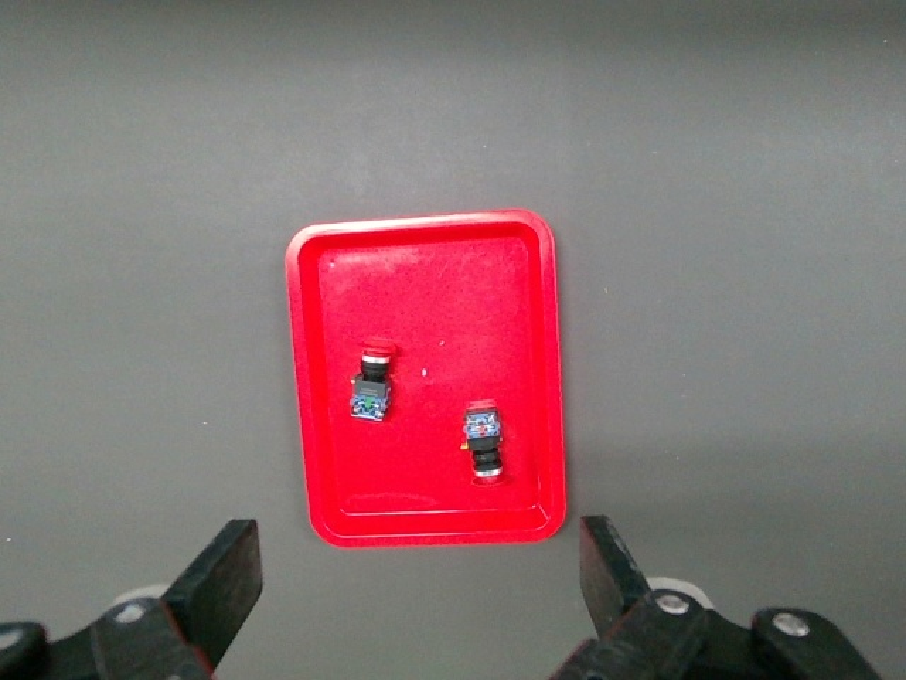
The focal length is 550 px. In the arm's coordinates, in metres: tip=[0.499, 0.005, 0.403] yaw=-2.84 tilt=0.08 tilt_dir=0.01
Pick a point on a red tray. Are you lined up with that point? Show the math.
Red tray: at (457, 289)
Going straight down, the gripper lands at: (478, 380)
Error right in the picture ≈ -0.019 m
Error up in the picture ≈ 0.094 m
Picture right, in the arm's axes = (cos(yaw), sin(yaw)) = (cos(-2.84), sin(-2.84)) = (-0.955, -0.297)
Picture up, in the arm's axes = (-sin(yaw), cos(yaw)) = (0.297, -0.955)
Move = error right × picture right + error up × picture up = -0.019 × (-0.955, -0.297) + 0.094 × (0.297, -0.955) = (0.046, -0.084) m
New position = tip + move = (0.499, 0.005) + (0.046, -0.084) = (0.545, -0.079) m
Distance to move = √(0.046² + (-0.084)²) = 0.096 m
Lined up (within 0.02 m)? 0.096 ≥ 0.02, so no
